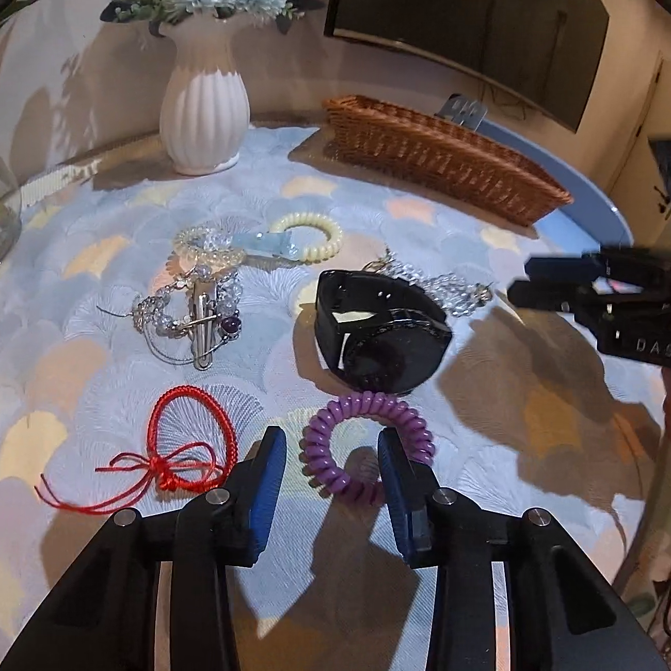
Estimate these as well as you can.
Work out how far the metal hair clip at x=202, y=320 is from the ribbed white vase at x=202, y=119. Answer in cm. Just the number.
20.7
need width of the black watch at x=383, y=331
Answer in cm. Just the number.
6.3
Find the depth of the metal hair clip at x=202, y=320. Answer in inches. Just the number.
6.2
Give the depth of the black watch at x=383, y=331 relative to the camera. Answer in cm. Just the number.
12.8
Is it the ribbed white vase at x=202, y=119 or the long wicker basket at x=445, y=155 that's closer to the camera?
ribbed white vase
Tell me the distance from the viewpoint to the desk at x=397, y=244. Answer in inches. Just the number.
9.0
